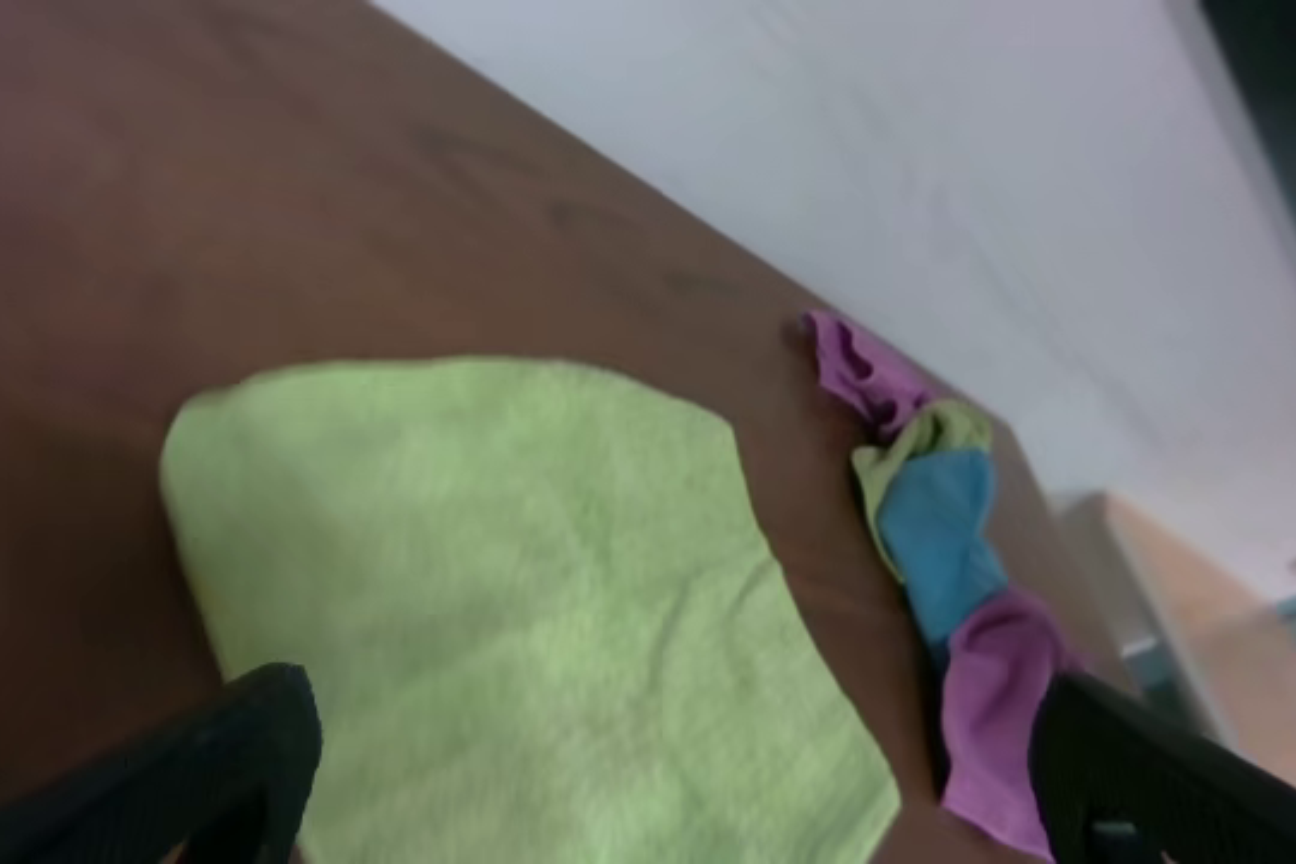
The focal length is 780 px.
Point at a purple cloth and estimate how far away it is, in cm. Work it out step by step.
Location: (867, 373)
Opposite edges: (805, 315), (910, 416)
Span in the image = sqrt((910 - 805)^2 + (416 - 315)^2) = 146 px
Real span: about 13.0 cm
Depth = focal length * real span / span in the image = 780 * 13.0 / 146 = 69.5 cm
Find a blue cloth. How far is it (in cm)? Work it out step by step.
Location: (932, 517)
Opposite edges: (930, 455), (950, 636)
Span in the image = sqrt((950 - 930)^2 + (636 - 455)^2) = 182 px
Real span: about 13.7 cm
Depth = focal length * real span / span in the image = 780 * 13.7 / 182 = 58.7 cm
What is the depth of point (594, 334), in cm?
46.6
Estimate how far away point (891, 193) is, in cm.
71.1
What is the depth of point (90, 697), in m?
0.207
